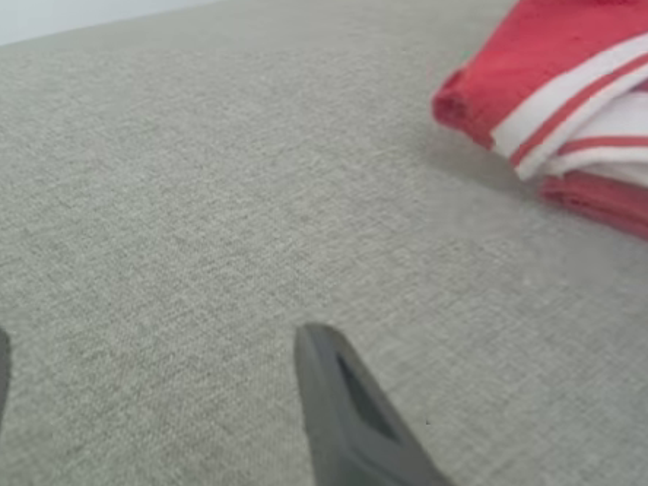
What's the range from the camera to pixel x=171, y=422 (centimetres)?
14.2
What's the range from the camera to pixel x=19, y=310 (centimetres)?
15.9
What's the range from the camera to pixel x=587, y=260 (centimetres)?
22.8
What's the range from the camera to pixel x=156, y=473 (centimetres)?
13.1
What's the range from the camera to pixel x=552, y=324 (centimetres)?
19.8
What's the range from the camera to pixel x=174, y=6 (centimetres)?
62.6
